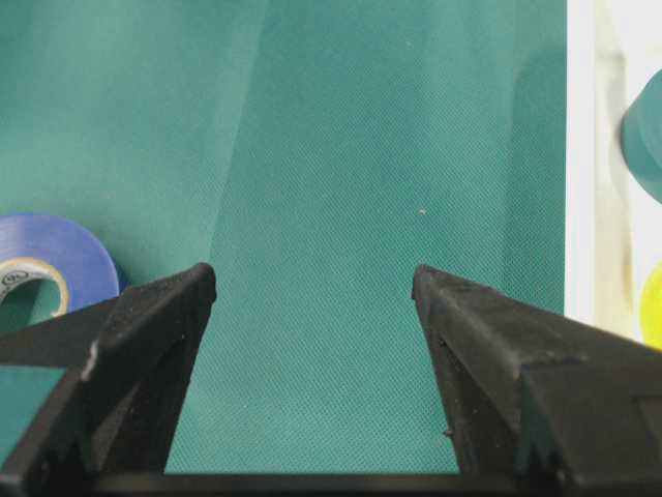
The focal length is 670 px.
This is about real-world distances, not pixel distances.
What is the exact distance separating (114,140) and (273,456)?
150mm

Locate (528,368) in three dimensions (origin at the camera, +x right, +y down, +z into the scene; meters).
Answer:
(0.027, 0.015, 0.091)

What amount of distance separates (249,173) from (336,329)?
78mm

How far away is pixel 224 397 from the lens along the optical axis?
255mm

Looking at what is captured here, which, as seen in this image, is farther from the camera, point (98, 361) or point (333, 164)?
point (333, 164)

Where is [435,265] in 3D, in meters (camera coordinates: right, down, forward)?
(0.045, 0.003, 0.276)

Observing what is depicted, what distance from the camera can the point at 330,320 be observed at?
0.267 m

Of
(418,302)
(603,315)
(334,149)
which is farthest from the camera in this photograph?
(334,149)

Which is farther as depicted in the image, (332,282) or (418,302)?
(332,282)

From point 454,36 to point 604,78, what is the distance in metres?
0.071

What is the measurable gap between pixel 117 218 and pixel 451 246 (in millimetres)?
139

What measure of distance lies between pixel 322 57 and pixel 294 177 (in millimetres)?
63

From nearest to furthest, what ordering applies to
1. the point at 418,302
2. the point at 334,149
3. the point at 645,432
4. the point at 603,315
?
the point at 645,432, the point at 418,302, the point at 603,315, the point at 334,149

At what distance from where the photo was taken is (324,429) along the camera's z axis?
0.827ft

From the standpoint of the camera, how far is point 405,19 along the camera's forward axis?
0.319m

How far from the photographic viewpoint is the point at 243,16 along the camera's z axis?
1.040ft

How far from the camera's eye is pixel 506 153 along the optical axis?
29.4 centimetres

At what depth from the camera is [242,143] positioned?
29.3cm

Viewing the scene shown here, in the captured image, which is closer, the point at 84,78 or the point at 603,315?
the point at 603,315

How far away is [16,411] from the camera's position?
7.9 cm

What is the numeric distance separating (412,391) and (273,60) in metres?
0.161

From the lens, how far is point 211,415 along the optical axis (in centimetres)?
25.2

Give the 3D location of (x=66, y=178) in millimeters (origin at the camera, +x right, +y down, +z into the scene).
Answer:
(-110, -34, 284)
